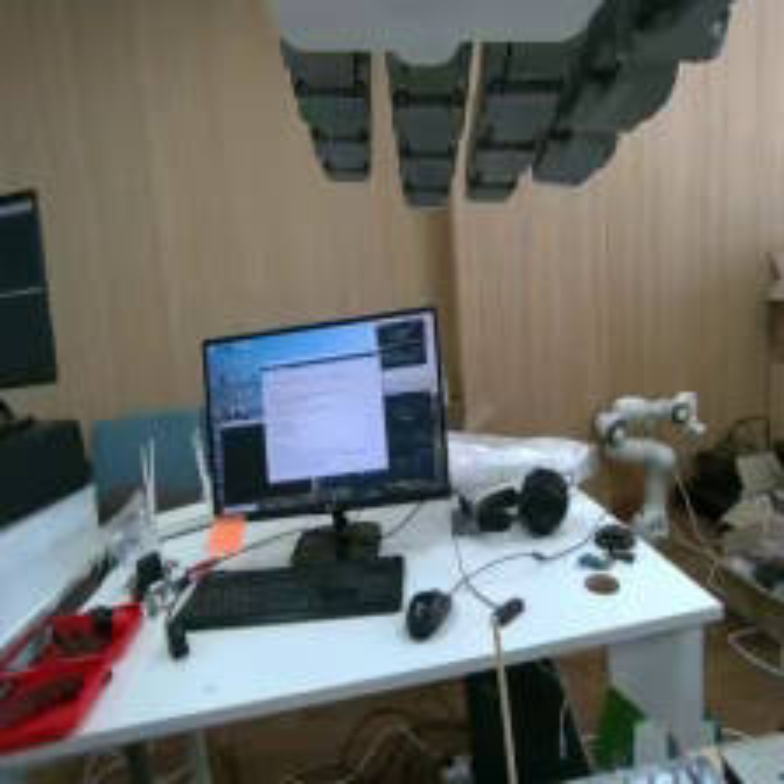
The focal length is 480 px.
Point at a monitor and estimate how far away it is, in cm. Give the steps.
Position in the image: (327, 418)
Edges: (213, 447), (443, 428)
Apparent size = √((443 - 213)² + (447 - 428)²) = 231 px
True size ≈ 52.5 cm
Depth = focal length · true size / apparent size = 480 · 52.5 / 231 = 109.1 cm
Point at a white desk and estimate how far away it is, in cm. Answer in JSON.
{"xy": [551, 610], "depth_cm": 81.3}
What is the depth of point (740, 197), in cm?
277.6
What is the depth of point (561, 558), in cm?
95.5
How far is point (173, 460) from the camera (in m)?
2.40
